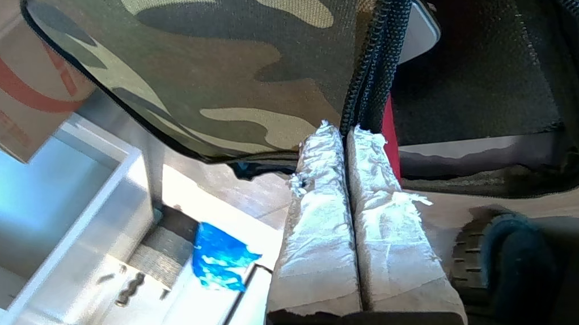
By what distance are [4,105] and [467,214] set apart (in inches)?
24.76

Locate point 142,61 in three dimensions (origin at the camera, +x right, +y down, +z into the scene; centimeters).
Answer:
(-10.0, -7.0, 25.5)

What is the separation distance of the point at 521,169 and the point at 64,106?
0.646 metres

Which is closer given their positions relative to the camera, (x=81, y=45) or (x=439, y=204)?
(x=81, y=45)

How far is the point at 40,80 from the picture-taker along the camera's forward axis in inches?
20.16

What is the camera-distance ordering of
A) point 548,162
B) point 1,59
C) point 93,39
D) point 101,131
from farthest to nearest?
point 101,131
point 1,59
point 93,39
point 548,162

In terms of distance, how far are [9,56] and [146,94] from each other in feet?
0.898

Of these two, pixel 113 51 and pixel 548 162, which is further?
pixel 113 51

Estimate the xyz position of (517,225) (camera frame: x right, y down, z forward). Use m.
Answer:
(0.309, 0.086, 0.473)

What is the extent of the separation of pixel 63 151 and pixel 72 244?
0.417 metres

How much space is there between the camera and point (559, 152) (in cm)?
16.2

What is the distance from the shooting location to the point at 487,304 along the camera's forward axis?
1.464ft

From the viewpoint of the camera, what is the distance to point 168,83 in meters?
0.266

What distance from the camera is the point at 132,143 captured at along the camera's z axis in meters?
0.839

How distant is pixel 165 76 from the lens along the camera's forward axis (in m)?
0.259

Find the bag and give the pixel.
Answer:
(219, 51)

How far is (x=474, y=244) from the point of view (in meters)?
0.479

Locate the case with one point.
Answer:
(422, 34)

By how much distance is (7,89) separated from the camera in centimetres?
46.9
